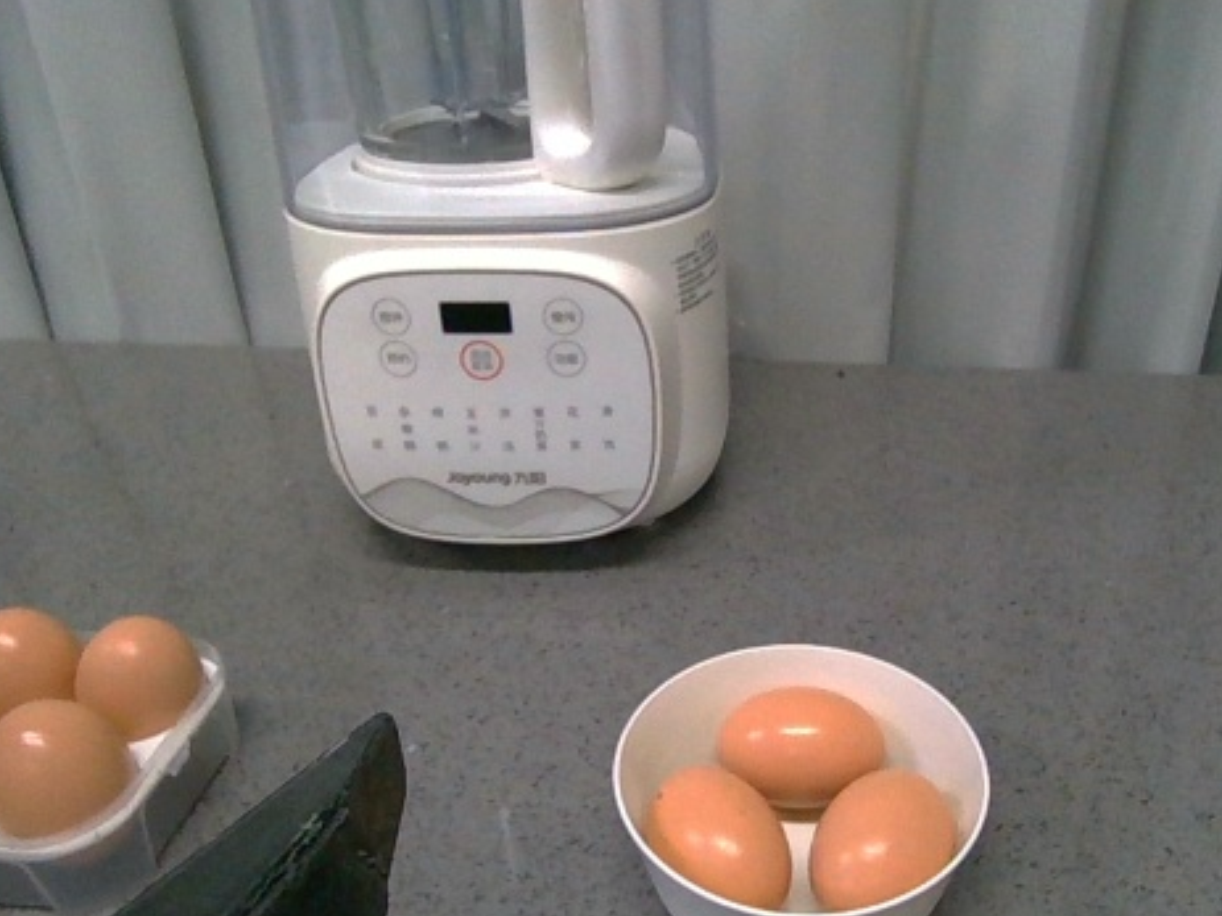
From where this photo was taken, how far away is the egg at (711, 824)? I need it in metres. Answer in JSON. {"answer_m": 0.320}
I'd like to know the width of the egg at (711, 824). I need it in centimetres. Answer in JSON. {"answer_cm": 4.7}
